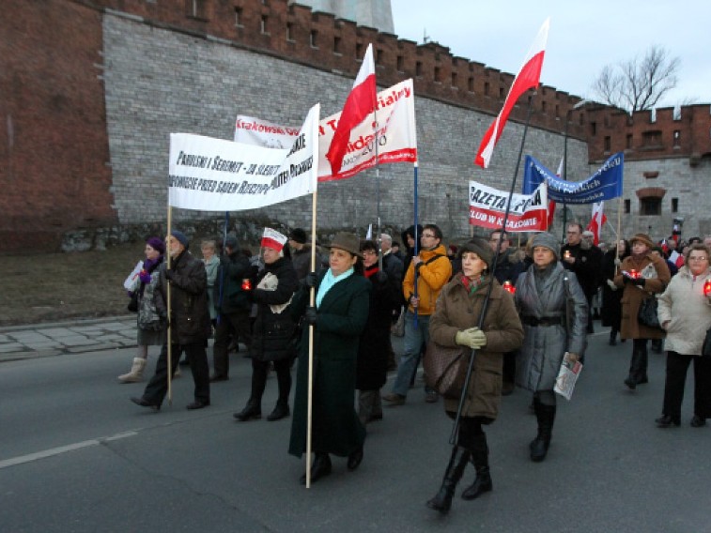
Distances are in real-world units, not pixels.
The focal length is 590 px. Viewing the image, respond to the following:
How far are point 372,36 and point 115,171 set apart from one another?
15.3 meters

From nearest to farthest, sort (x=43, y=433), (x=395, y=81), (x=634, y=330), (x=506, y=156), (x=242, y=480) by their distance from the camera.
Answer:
(x=242, y=480), (x=43, y=433), (x=634, y=330), (x=395, y=81), (x=506, y=156)

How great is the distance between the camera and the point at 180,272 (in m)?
6.02

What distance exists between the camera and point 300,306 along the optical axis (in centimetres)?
476

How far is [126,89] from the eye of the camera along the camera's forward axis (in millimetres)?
22291

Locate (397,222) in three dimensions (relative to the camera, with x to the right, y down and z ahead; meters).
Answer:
(2.31, -2.39, 32.53)

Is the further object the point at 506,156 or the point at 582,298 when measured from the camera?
the point at 506,156

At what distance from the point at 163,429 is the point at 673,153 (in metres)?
44.4

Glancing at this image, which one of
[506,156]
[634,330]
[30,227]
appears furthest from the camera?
[506,156]

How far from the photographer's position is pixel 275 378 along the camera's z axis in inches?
304

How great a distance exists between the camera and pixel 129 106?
22.3 meters

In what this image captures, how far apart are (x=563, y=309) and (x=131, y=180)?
67.1 ft

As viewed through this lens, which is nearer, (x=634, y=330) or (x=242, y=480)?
(x=242, y=480)

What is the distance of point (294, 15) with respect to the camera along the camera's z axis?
2732cm

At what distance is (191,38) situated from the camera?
2418 cm

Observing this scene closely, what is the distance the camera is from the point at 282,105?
89.4 ft

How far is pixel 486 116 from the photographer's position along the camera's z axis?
122 ft

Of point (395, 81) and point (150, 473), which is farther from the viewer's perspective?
point (395, 81)

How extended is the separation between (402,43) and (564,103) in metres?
17.2

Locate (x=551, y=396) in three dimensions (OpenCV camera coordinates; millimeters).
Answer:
(1566, 1038, 4768)

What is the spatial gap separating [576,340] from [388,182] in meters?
28.1

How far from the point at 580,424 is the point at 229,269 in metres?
4.21

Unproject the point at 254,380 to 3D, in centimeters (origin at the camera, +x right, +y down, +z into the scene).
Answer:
(-98, 110, 574)
